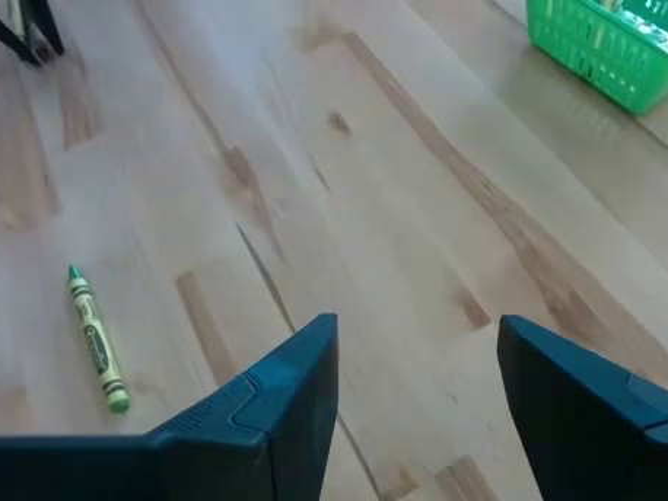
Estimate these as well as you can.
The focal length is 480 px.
Operator: Direction check: does moving the yellow-green crayon to the green bin at pixel (600, 41) mean going left or right in the image?
Robot: right
Operator: In the image, to move the green bin at pixel (600, 41) to the yellow-green crayon, is the direction down or up?
Robot: down
